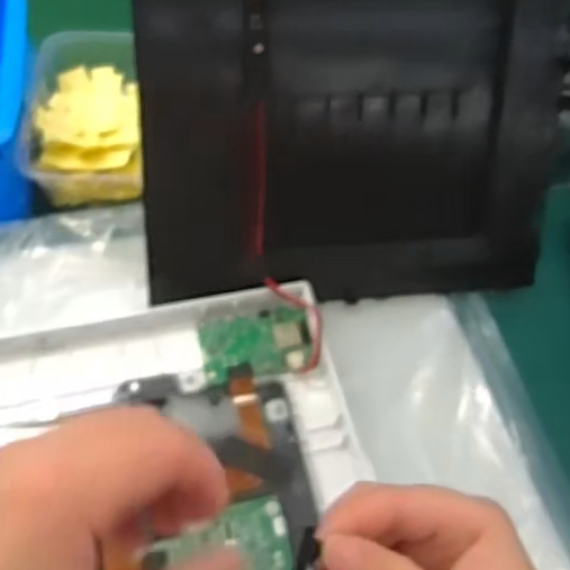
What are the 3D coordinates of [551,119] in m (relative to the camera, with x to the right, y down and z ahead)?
(0.158, -0.099, 0.391)

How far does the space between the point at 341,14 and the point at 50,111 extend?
0.241m

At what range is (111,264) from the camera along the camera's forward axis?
1.379 ft

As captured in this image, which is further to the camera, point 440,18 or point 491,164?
point 491,164

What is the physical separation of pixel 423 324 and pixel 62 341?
21.3cm

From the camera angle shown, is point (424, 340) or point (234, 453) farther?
point (424, 340)

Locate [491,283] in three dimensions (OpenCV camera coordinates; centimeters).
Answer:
(13.1, -0.4, 44.1)

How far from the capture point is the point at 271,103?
35.1 centimetres

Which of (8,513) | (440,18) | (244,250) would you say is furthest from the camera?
(244,250)

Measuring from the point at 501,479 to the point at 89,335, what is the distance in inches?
9.17

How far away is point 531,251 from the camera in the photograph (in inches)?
17.15

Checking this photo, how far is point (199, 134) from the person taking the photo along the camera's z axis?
0.356m

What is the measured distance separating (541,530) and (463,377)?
83 millimetres

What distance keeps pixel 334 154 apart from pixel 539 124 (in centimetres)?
12.5

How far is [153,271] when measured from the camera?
0.396 meters

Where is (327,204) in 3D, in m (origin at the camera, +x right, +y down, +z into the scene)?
(0.025, -0.049, 0.391)

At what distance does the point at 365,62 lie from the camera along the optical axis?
0.353m

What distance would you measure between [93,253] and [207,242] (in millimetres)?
80

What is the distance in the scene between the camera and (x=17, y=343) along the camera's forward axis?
0.387 metres

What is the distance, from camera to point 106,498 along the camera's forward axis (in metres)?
0.188

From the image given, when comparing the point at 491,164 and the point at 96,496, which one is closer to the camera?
the point at 96,496

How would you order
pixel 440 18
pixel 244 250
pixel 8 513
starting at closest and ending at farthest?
pixel 8 513
pixel 440 18
pixel 244 250

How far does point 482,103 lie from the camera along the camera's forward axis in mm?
379
